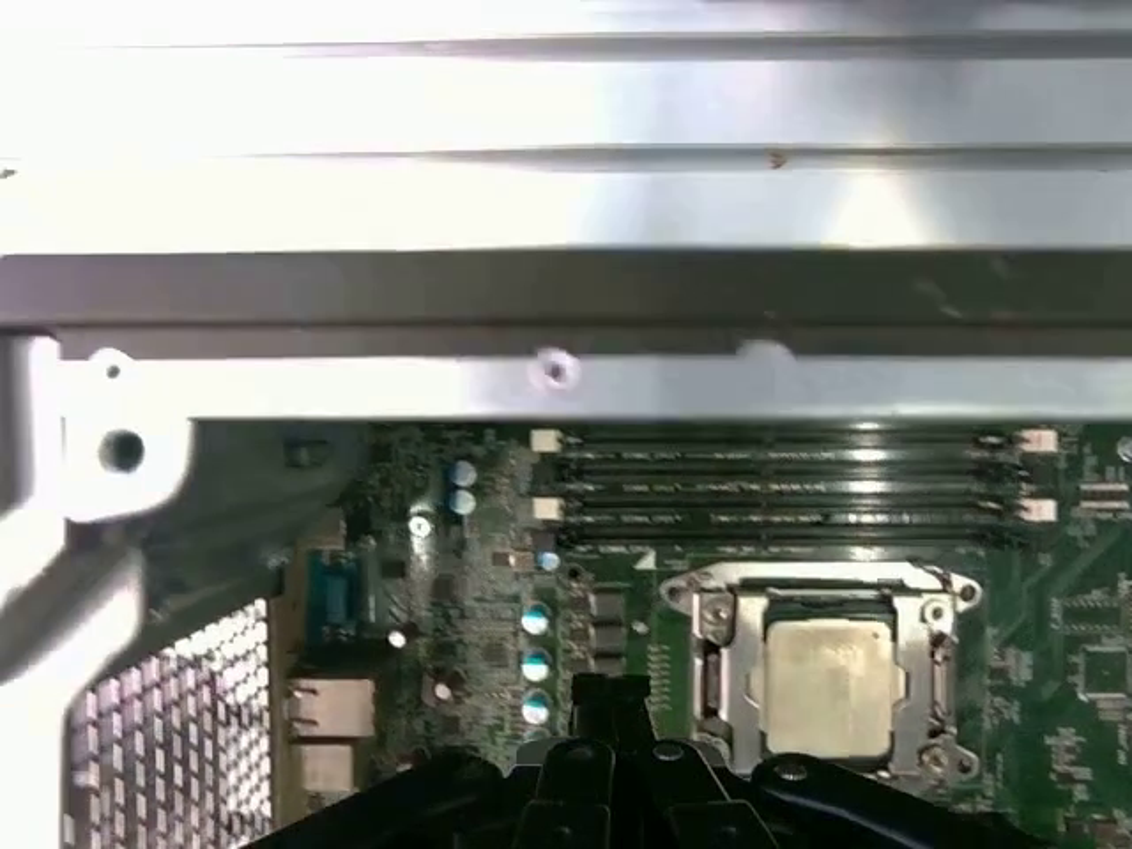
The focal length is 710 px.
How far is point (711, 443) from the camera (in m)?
0.224
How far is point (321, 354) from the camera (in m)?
0.078
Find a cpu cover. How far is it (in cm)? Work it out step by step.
Pixel: (729, 660)
Opposite edges: (696, 677), (952, 677)
Apparent span = 952 - 696 = 256 px
True span ≈ 8.0 cm
Distance = focal length * true span / apparent span = 710 * 8.0 / 256 = 22.2 cm
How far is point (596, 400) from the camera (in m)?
0.077
